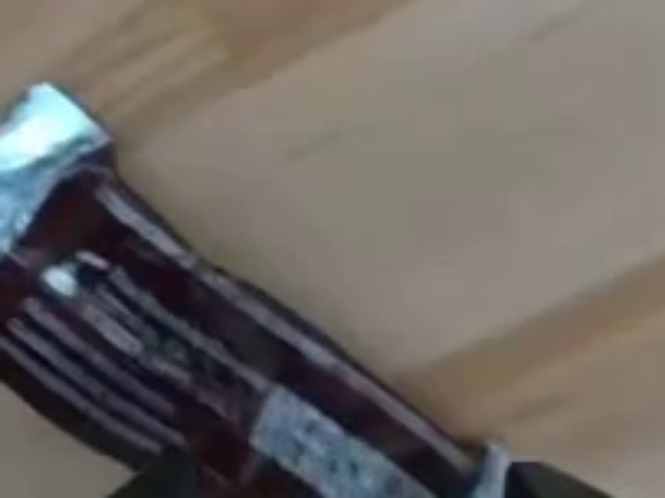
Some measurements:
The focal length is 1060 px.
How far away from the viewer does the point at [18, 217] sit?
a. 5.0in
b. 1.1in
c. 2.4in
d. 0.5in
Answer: a.
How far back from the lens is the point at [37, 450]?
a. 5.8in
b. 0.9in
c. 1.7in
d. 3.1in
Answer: a.
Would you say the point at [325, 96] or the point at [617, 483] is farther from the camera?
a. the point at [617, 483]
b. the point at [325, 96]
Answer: a.
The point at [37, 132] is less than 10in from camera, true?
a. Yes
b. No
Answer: a.
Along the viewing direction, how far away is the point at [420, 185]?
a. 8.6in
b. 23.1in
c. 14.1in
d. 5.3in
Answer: d.
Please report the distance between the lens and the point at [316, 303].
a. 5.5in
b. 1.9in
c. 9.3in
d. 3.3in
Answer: a.
